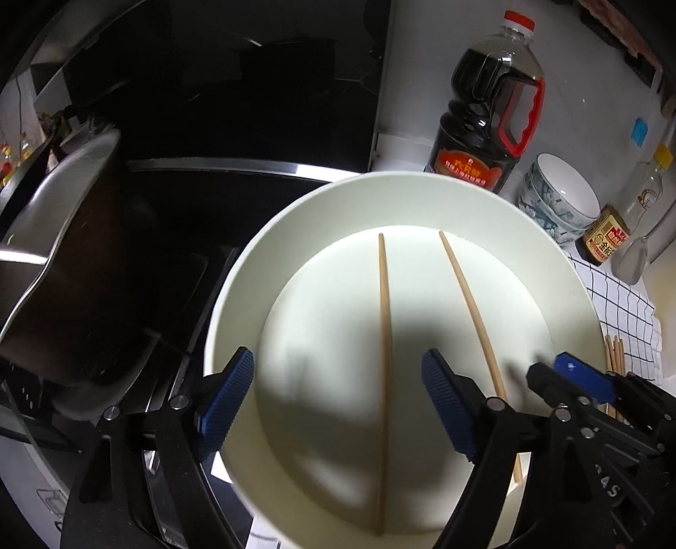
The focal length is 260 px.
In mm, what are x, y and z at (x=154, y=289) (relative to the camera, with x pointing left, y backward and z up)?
(132, -153, -5)

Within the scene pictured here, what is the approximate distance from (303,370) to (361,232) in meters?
0.13

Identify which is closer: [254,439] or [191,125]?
[254,439]

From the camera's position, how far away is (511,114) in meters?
0.18

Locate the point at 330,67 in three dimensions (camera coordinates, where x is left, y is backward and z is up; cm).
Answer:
(0.8, -19.3, 21.4)

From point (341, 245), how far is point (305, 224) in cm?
4.6

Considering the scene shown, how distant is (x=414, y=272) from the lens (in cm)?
21.2

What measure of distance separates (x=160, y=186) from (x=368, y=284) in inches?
13.79

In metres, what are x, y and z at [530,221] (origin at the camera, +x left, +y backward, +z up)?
(-0.174, -0.182, 0.056)

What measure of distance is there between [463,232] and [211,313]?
247 millimetres

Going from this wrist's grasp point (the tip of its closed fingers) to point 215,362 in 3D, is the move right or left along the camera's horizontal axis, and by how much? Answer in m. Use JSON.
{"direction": "left", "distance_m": 0.061}

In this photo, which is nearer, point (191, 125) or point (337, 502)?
point (337, 502)

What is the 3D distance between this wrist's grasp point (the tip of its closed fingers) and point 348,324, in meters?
0.06

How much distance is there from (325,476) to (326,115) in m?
0.33

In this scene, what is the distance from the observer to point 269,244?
161mm

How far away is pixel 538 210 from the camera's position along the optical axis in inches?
9.50

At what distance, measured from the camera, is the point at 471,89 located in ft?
0.55

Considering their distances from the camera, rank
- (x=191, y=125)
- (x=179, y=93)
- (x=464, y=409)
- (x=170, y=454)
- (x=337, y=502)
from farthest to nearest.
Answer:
(x=191, y=125)
(x=179, y=93)
(x=337, y=502)
(x=464, y=409)
(x=170, y=454)

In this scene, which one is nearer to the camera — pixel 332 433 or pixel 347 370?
pixel 332 433

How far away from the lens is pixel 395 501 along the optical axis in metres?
0.12

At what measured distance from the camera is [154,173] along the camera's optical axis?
0.33m

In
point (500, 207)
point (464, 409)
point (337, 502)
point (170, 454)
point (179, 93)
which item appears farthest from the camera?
point (179, 93)

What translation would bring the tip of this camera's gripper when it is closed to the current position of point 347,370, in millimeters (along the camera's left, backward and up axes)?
(-7, -40, -25)

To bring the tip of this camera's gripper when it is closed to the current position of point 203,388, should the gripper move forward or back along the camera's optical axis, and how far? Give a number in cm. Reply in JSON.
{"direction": "back", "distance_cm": 5.3}

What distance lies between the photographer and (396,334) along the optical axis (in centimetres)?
18.5

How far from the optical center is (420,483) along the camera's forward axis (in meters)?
0.13

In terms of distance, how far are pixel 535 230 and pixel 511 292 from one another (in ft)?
0.21
